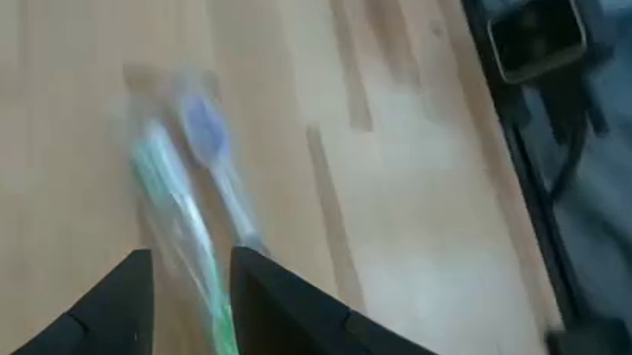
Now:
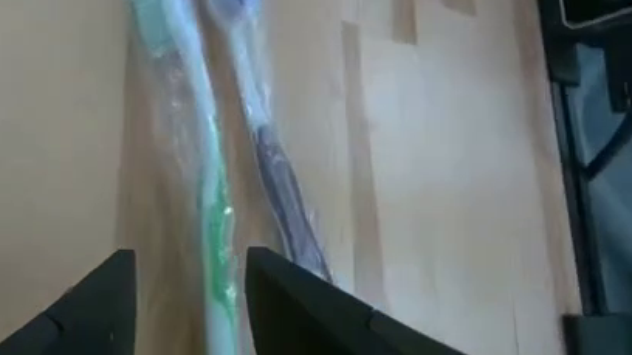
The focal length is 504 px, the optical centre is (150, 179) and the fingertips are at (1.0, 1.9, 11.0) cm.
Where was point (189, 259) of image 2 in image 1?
out of view
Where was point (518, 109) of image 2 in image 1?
[475, 159]
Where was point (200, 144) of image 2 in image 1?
[202, 268]
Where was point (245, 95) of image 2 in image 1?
[233, 216]
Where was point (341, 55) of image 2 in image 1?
[308, 154]
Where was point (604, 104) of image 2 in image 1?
[551, 137]
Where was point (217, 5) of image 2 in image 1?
[199, 152]
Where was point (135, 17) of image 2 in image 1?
[139, 181]
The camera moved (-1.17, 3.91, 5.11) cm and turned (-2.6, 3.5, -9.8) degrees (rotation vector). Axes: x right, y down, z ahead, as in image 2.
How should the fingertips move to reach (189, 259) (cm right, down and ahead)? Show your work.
Match in image 1: out of view, so can't triangulate
Estimated depth ≈ 15.0 cm
Right of the camera = (x − centre x) × depth / focal length = (189 − 150) × 15.0 / 504 = 1.2 cm
Down from the camera = (y − centre y) × depth / focal length = (259 − 179) × 15.0 / 504 = 2.4 cm
Offset = (right, down, depth) − fingertips = (1.2, 2.4, 15.0) − (1.0, 1.9, 11.0) = (0.2, 0.5, 4.0) cm
Between the fingers? no
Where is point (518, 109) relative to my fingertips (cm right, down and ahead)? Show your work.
Match in image 1: (475, 159)
Lens distortion: small
Corrected for the turn = (475, 159) rotated by (2.6, -3.5, 9.8) degrees = (434, 188)
Parallax in x = 434 − 518 = -84 px
Pixels from centre = 434 − 150 = 284 px
Depth = (focal length × move right − pixels from centre × move ahead) / parallax = (504 × (-1.17) − 284 × 5.11) / (-84) = (-589.68 − 1451.24) / (-84) = -2040.92 / (-84) = 24.3 cm
Right of the camera ≈ 18.0 cm
Down from the camera ≈ -3.5 cm
Offset = (right, down, depth) − fingertips = (18.0, -3.5, 24.3) − (1.0, 1.9, 11.0) = (17.0, -5.4, 13.3) cm
Between the fingers? no
